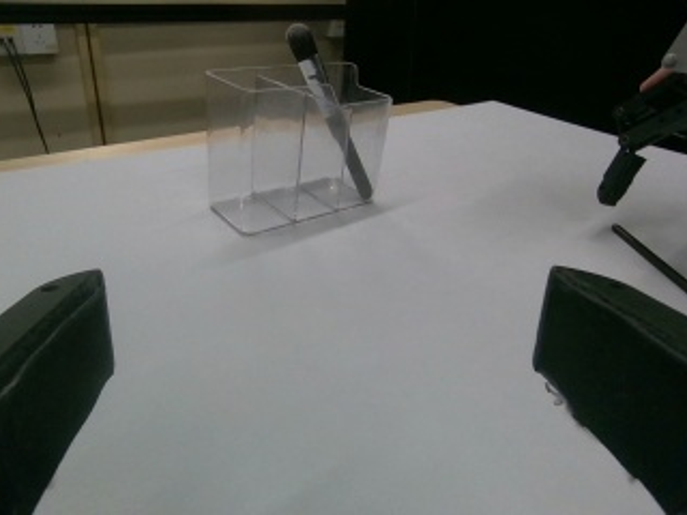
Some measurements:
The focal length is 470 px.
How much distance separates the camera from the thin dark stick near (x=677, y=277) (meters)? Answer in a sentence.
The z-distance from the camera to the thin dark stick near (x=677, y=277) is 0.305 meters.
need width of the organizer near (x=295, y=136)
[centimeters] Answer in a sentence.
The physical width of the organizer near (x=295, y=136) comes out to 13.3 centimeters.
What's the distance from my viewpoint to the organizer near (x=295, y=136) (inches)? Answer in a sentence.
In camera coordinates, the organizer near (x=295, y=136) has a depth of 12.1 inches.
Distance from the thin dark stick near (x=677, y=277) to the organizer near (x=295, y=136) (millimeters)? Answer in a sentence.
The thin dark stick near (x=677, y=277) lies at a distance from the organizer near (x=295, y=136) of about 269 millimeters.
